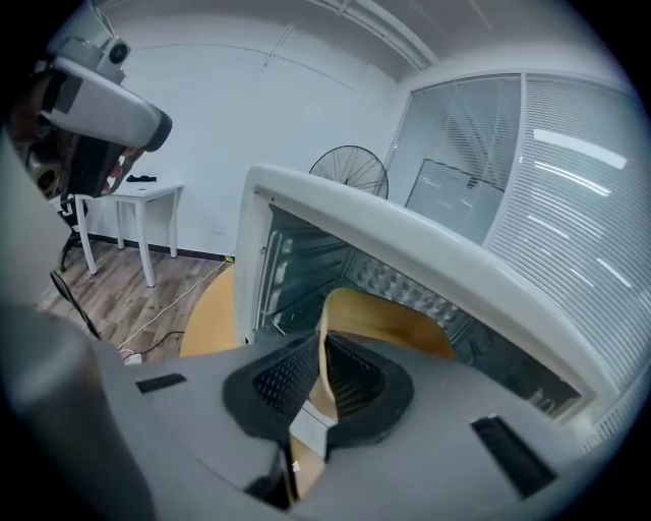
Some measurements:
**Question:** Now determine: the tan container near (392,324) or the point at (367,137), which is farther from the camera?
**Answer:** point at (367,137)

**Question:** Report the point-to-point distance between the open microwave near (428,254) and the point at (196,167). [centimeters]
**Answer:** 176.1

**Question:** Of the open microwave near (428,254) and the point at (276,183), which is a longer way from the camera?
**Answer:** point at (276,183)

